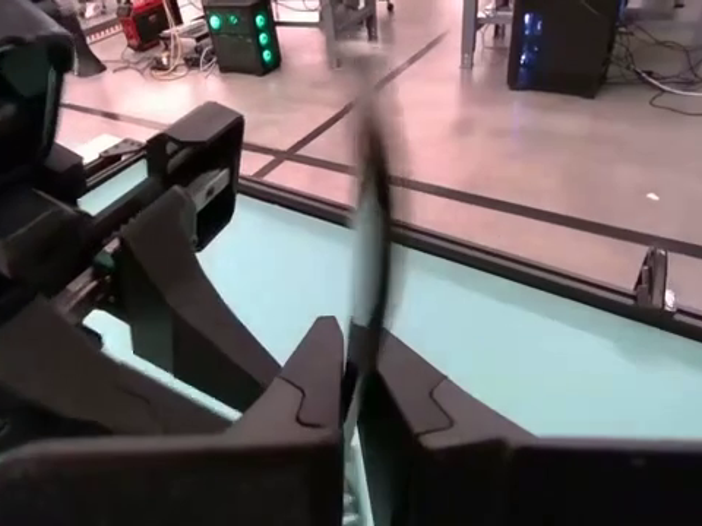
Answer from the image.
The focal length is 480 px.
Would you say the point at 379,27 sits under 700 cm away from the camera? Yes
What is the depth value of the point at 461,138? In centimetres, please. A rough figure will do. 252 cm
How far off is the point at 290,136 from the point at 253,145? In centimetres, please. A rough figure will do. 22 cm
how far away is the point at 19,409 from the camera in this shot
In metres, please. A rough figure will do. 0.11 m
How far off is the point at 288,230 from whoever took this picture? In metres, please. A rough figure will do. 0.57 m
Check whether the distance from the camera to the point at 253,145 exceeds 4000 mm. No
